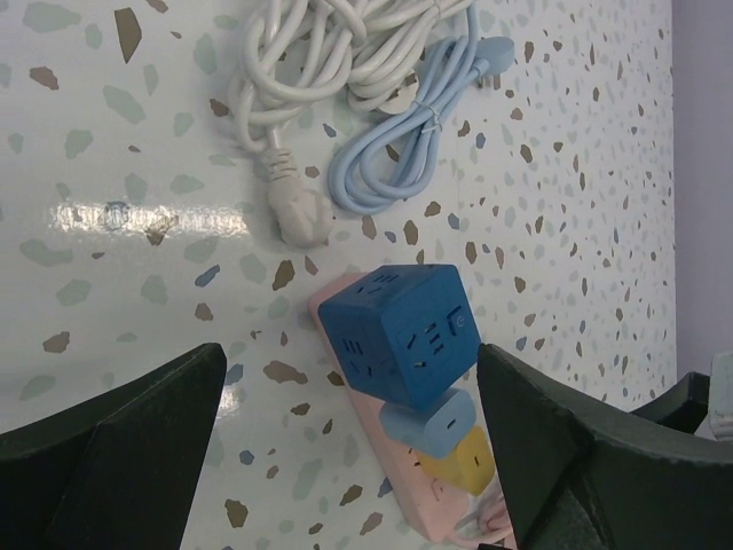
**For this image, is the blue cube adapter at [395, 332] less than 10 inches away from the camera?**
Yep.

**Quick one: the point at [694, 76] or the point at [110, 54], which is farther out from the camera?**
The point at [694, 76].

**Looking at this photo, is the point at [603, 468] or the point at [285, 30] farther from where the picture was taken?**
The point at [285, 30].

**Compute the depth of the point at [210, 265] in camera coordinates. Report lengths in inches.**
9.6 inches.

